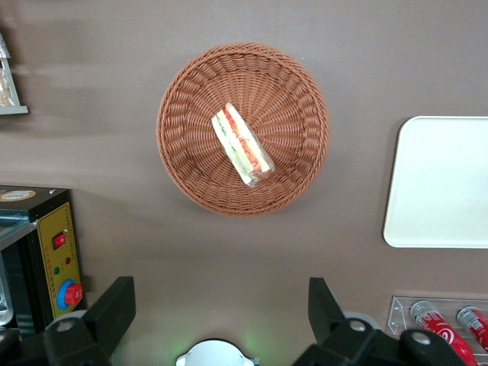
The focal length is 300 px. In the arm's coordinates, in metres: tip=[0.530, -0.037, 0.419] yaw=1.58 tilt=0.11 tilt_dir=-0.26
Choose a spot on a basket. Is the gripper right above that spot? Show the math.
Basket: pixel (277, 97)
Going straight down, the gripper lands at: (242, 167)
Gap right in the picture ≈ 0.058 m
Gap up in the picture ≈ 0.105 m
Picture right, in the arm's axes = (cos(yaw), sin(yaw)) = (cos(1.58), sin(1.58)) = (-0.009, 1.000)
Picture up, in the arm's axes = (-sin(yaw), cos(yaw)) = (-1.000, -0.009)
Move = gap right × picture right + gap up × picture up = 0.058 × (-0.009, 1.000) + 0.105 × (-1.000, -0.009) = (-0.106, 0.057) m
Goal = tip + move = (0.530, -0.037) + (-0.106, 0.057) = (0.424, 0.020) m
Length of the move = √((-0.106)² + 0.057²) = 0.120 m
Lined up (within 0.02 m)? 0.120 ≥ 0.02, so no
